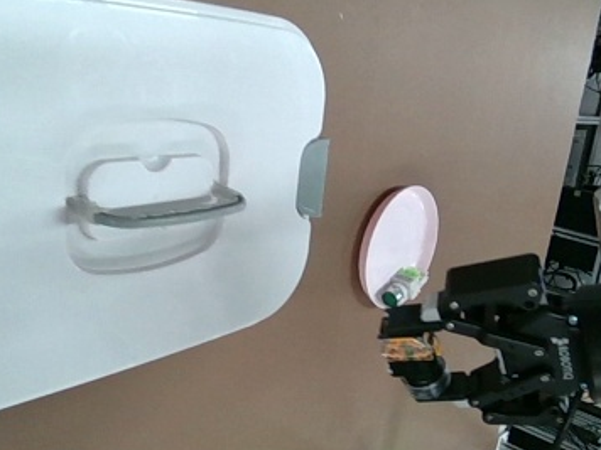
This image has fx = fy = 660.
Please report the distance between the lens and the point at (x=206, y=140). ~17.3 inches
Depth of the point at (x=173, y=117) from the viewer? ~16.2 inches
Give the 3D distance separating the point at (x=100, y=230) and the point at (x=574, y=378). ~11.8 inches
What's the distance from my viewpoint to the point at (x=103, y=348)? ~16.4 inches
